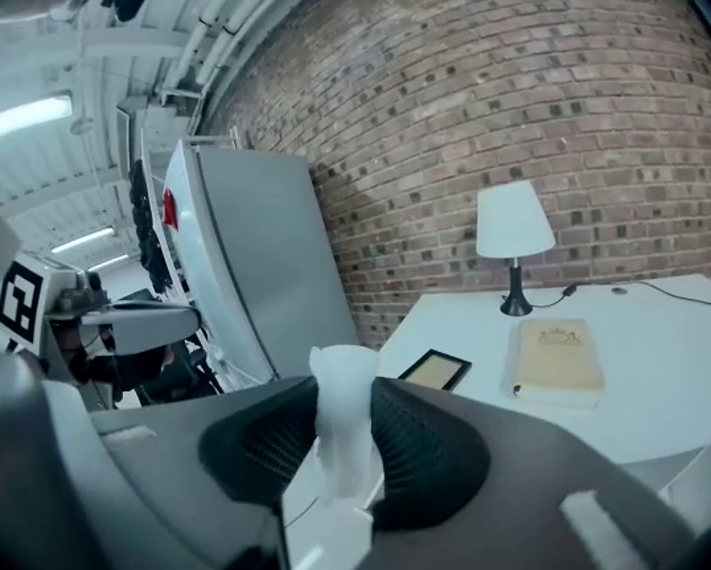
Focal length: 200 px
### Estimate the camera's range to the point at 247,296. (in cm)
59.1 cm

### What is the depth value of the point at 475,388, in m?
0.328 m

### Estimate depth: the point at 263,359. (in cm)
62.6 cm

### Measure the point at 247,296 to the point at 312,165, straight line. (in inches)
27.9 in

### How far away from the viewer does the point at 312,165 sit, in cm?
88.9 cm

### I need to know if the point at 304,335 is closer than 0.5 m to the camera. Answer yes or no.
no

